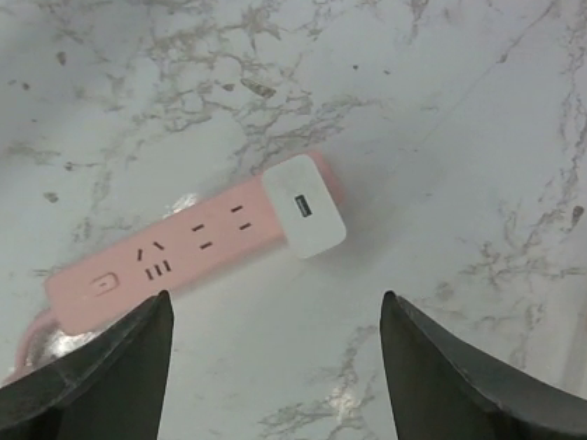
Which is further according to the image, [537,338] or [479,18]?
[479,18]

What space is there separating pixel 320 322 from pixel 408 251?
7.8 cm

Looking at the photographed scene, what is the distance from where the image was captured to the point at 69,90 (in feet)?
1.31

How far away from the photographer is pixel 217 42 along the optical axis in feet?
1.32

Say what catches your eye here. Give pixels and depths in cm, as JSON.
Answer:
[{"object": "white plug", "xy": [304, 206], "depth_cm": 30.1}]

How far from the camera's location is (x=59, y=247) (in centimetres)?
38.4

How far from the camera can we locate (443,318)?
0.37 metres

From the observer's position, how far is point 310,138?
1.282ft

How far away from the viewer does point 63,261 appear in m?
0.38

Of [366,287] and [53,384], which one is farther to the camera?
[366,287]

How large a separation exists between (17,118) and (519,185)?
0.36 m

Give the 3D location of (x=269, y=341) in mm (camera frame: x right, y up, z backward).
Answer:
(-16, -83, -372)

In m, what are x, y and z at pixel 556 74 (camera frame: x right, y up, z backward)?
(0.187, 0.103, -0.393)

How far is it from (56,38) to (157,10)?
0.08 meters

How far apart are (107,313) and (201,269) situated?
0.07 meters

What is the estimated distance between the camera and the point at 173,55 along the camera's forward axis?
0.40 metres

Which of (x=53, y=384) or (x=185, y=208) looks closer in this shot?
(x=53, y=384)

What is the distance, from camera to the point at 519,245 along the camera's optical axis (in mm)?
377
